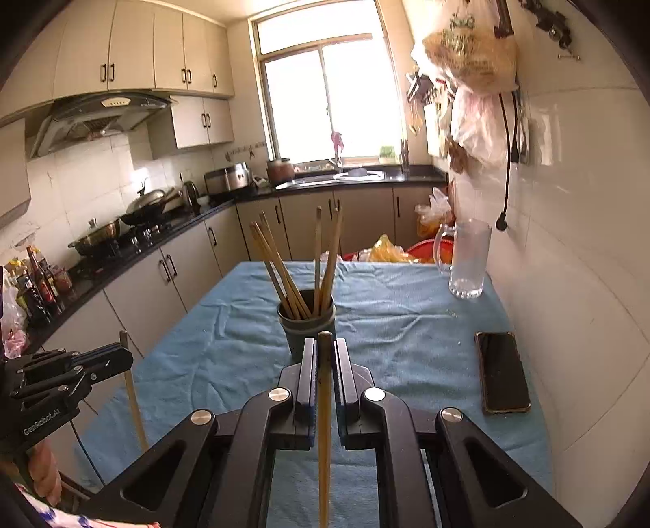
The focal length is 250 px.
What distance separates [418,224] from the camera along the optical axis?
1.27m

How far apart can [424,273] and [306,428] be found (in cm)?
57.4

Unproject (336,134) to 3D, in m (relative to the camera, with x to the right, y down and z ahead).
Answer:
(0.114, -1.067, 1.596)

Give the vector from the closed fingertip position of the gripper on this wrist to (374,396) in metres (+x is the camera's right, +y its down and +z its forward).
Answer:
(0.017, 0.002, -0.054)

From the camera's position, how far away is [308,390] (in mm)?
78

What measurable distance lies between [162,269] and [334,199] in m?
1.08

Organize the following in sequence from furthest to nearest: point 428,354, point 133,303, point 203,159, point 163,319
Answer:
point 203,159, point 163,319, point 133,303, point 428,354

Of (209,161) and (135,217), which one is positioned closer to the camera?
(135,217)

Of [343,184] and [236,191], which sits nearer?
[343,184]

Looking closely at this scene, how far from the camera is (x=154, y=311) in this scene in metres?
1.03

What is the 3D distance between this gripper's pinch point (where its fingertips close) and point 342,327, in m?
0.33

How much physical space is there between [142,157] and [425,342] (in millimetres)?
2024

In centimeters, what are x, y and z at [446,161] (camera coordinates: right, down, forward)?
(74.0, -70.6, 121.9)

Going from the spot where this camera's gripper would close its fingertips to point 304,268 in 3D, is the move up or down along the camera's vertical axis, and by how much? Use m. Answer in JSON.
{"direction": "up", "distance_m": 0.069}

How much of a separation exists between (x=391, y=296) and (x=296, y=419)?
1.545ft

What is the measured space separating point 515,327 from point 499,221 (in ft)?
0.99

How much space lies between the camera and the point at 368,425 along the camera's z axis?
2.68 inches

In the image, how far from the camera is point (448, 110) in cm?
70.7

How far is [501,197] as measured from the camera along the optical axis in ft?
1.91

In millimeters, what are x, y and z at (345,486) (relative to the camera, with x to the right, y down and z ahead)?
(28, 230, 207)

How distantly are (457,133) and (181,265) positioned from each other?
1.39m

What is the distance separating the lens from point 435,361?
1.139 ft

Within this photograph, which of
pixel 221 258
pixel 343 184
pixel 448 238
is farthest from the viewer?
pixel 221 258

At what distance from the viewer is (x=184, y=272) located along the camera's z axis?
1250 mm

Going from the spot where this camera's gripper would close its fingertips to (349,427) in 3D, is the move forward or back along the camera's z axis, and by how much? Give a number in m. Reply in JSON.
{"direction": "back", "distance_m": 0.062}

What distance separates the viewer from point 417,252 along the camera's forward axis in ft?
3.24

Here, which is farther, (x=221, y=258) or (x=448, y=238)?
(x=221, y=258)
